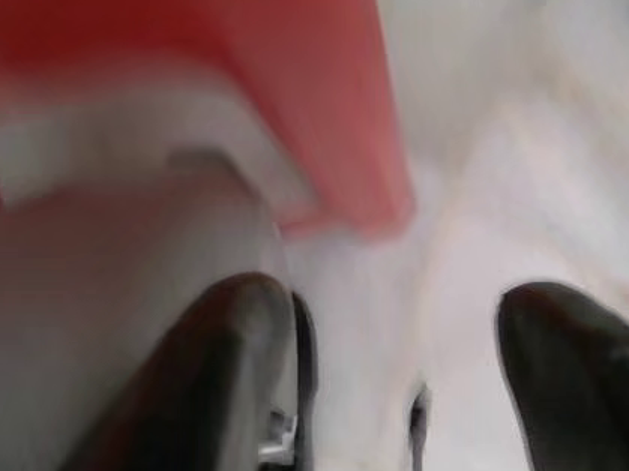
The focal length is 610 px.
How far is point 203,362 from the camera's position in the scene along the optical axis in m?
0.068

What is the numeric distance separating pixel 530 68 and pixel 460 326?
10.00 inches

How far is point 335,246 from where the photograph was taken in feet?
1.914

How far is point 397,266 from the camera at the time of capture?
0.578 meters

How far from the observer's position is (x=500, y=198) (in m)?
0.570

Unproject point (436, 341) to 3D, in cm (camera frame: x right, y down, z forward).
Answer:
(11.5, 10.1, 56.7)

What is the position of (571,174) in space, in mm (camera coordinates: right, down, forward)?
(243, -57, 564)

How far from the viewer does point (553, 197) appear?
56.5 centimetres

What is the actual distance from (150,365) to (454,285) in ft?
1.724

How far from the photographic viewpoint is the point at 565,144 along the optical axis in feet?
1.854

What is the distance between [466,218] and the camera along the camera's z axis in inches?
22.57

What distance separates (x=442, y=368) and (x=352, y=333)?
0.091 meters

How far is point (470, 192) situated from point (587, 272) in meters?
0.134

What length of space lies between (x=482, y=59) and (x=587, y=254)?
21.1 cm

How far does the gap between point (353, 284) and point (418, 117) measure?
0.560 feet

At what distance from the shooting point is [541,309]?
85 mm

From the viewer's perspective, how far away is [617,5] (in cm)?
56.4

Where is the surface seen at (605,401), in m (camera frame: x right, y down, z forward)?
(0.031, 0.018, 0.062)
